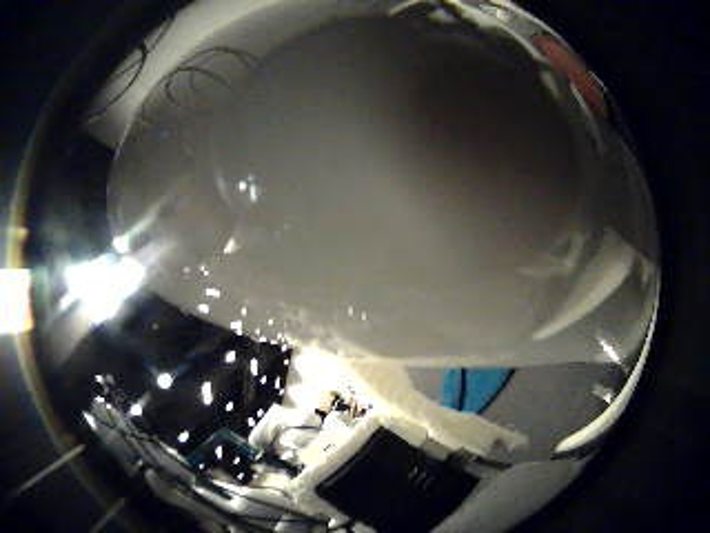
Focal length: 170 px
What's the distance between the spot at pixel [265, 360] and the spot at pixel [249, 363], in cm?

65.3 centimeters

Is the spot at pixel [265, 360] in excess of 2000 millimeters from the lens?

yes

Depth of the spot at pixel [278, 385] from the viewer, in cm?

488.6 centimeters

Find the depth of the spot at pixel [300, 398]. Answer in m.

5.040 meters

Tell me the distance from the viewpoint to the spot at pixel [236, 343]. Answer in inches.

132.9 inches

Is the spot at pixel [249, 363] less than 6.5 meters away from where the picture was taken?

yes

